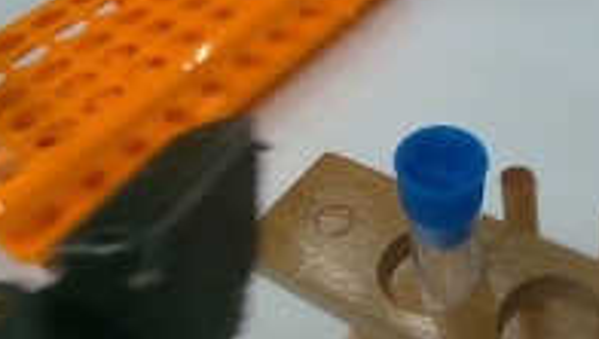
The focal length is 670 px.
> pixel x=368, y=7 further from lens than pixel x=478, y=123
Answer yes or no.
Yes.
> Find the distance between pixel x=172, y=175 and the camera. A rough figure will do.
The camera is 79mm from pixel x=172, y=175.
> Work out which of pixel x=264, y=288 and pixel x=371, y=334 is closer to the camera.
Pixel x=371, y=334 is closer.
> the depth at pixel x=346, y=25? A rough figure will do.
365mm from the camera.
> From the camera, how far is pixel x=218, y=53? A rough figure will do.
I'd say 305mm.
